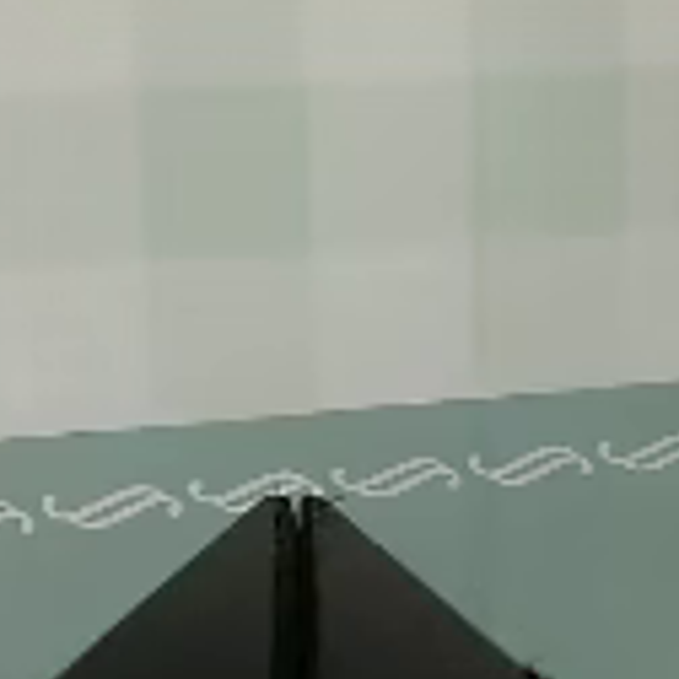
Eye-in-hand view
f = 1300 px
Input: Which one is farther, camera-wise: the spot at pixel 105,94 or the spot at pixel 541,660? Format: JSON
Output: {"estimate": "spot at pixel 541,660"}
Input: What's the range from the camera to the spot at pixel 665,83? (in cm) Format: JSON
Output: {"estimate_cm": 31.9}
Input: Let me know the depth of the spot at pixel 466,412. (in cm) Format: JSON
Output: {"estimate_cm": 32.3}
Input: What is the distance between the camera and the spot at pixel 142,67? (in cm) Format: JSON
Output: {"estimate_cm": 29.2}
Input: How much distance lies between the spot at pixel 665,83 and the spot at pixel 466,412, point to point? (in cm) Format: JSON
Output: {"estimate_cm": 9.4}
